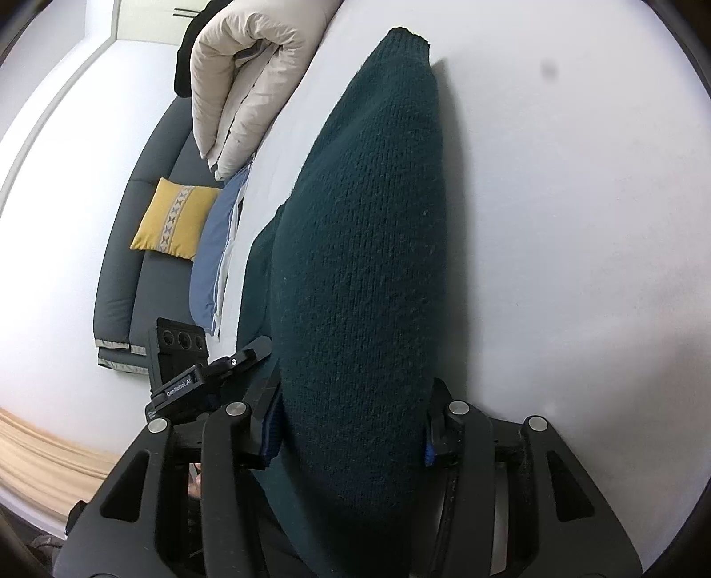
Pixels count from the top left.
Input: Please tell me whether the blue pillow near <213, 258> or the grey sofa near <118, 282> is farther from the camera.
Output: the grey sofa
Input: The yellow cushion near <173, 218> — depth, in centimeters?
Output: 120.4 cm
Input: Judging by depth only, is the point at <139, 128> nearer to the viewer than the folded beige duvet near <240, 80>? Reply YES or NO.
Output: NO
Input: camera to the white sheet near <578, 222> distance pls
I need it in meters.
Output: 0.078 m
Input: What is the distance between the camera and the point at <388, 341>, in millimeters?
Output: 85 mm
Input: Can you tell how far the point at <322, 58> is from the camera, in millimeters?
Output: 442 mm
